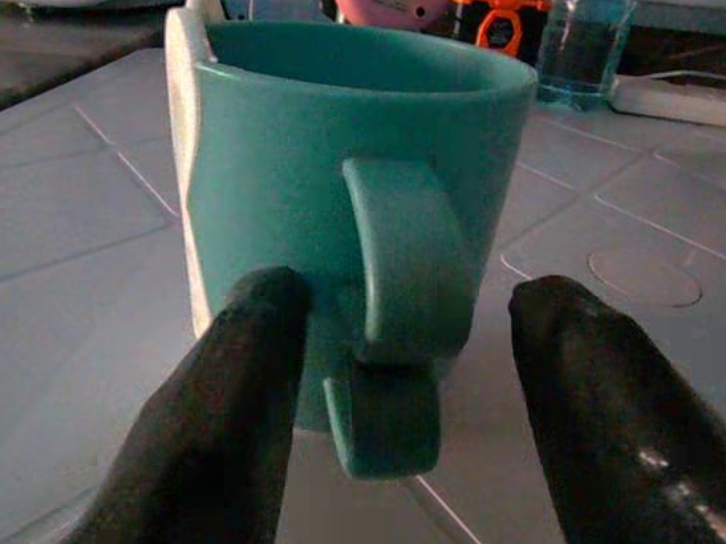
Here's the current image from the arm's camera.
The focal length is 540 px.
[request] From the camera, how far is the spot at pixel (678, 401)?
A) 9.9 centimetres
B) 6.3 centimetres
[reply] B
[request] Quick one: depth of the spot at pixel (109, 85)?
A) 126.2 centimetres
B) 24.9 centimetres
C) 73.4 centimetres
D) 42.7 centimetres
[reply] D
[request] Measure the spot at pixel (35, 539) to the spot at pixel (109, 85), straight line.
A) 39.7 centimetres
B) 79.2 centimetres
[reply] A
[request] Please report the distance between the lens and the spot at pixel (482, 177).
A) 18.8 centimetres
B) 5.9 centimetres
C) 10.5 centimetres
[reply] C
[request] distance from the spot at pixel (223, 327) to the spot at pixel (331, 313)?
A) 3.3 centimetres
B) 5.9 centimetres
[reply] A
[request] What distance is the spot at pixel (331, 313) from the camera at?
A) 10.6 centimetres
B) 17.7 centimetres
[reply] A
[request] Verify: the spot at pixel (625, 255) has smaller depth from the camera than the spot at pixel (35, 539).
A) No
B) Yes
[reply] A
